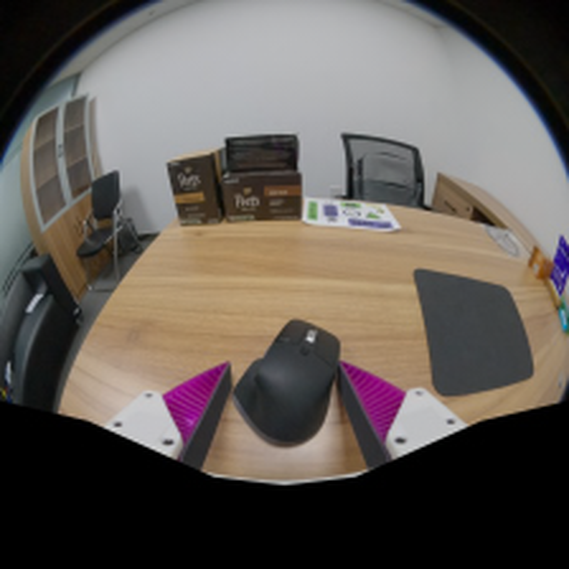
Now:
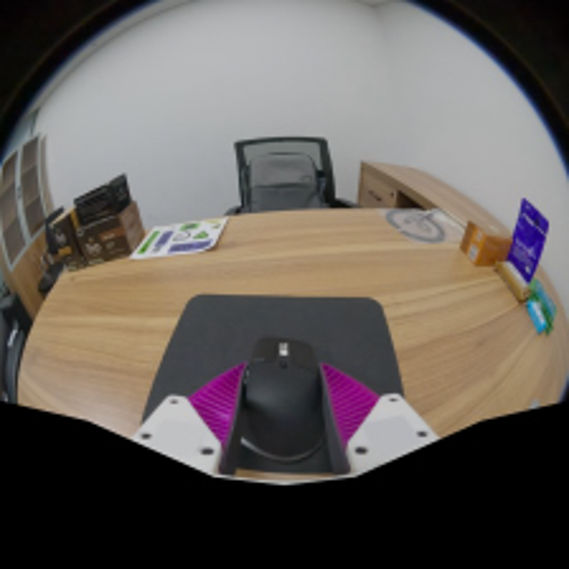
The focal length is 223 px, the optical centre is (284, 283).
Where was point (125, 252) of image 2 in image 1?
[294, 215]
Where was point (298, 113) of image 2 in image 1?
[381, 115]
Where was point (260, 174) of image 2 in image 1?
[372, 169]
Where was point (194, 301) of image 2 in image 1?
[418, 273]
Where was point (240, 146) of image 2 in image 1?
[346, 138]
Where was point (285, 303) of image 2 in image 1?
[474, 283]
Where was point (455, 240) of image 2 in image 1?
[525, 257]
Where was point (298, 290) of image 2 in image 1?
[473, 276]
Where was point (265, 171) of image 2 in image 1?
[376, 168]
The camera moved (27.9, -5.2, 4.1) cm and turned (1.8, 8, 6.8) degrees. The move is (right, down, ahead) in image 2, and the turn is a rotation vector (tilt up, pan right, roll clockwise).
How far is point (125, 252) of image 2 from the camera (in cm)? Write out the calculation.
In image 1: (294, 215)
Lens distortion: too large to triangulate
Estimated depth ≈ 37.5 cm
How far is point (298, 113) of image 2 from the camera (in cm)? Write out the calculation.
In image 1: (381, 115)
Lens distortion: too large to triangulate
Estimated depth ≈ 115.4 cm
